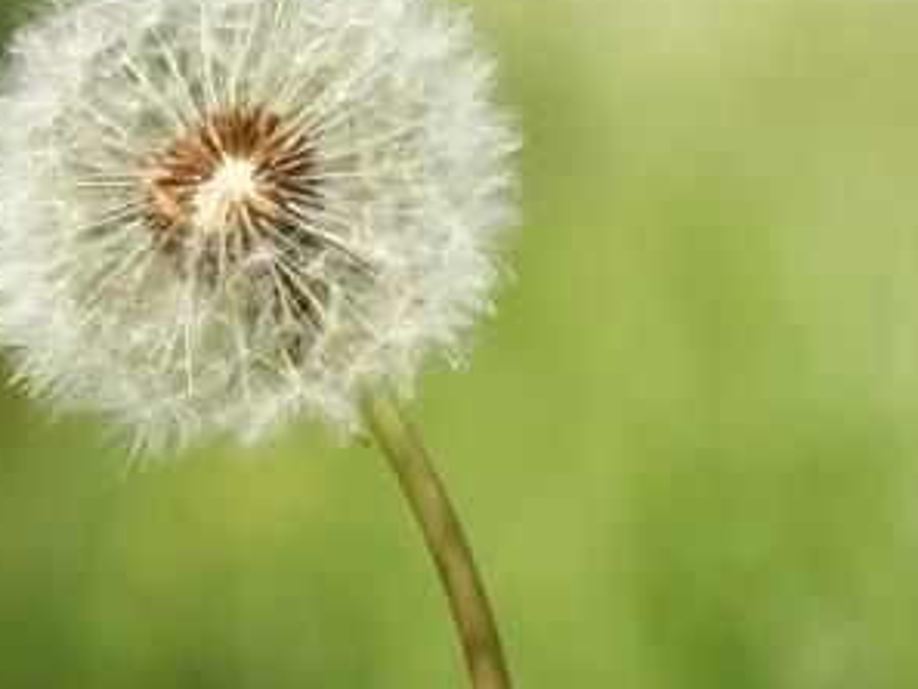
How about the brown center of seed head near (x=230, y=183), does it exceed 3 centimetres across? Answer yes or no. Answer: no
